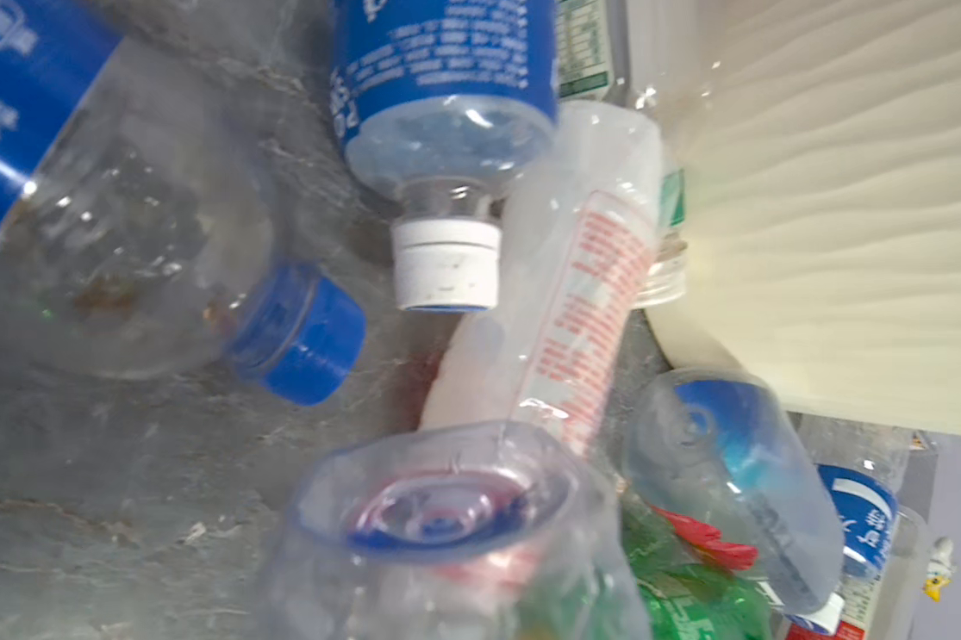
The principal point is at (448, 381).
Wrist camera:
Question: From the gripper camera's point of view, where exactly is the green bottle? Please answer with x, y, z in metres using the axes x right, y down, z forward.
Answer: [0.100, 0.090, 0.233]

